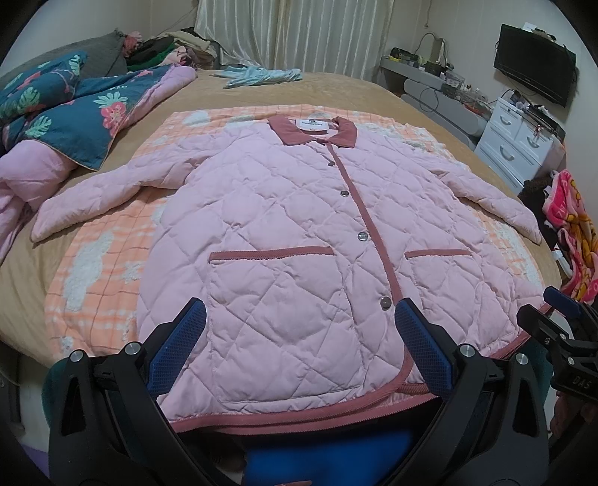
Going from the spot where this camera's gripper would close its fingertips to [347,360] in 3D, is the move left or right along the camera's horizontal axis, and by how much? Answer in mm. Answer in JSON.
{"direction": "right", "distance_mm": 46}

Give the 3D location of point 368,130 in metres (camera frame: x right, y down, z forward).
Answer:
(0.215, -0.332, 0.630)

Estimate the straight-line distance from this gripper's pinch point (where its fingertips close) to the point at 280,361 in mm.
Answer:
96

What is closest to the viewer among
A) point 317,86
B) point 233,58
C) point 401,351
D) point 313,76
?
point 401,351

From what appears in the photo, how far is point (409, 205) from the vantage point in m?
0.362

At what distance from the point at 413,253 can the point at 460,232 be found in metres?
0.119

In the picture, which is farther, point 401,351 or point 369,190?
point 369,190

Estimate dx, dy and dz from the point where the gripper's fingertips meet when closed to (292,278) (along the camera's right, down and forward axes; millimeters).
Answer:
(-6, 7, 106)

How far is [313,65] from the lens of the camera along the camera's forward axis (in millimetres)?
2179

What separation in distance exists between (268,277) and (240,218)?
100mm

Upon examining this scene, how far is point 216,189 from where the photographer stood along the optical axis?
33.4 cm

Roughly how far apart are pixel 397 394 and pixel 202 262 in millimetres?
257

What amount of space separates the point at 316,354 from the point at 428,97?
2.275 metres

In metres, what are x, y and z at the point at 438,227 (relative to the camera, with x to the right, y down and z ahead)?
(0.223, -0.017, 0.318)

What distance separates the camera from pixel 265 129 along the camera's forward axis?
0.511 metres

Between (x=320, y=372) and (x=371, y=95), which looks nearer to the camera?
(x=320, y=372)

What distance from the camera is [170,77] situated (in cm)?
89.2

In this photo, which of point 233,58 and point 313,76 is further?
point 233,58

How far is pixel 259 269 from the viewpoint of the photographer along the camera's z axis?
239mm

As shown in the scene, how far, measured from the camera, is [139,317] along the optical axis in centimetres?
18.8

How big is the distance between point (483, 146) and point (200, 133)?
1.746 meters

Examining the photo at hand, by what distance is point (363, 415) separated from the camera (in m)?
0.175

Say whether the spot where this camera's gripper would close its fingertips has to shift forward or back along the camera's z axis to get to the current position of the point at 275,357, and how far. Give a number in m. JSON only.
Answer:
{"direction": "forward", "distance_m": 0.058}

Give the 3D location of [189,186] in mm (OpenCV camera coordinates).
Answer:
(-171, -81, 326)

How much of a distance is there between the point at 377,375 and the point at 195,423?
0.599 ft

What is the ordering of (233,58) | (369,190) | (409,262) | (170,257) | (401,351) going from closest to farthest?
(401,351)
(170,257)
(409,262)
(369,190)
(233,58)

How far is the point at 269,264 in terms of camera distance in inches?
9.63
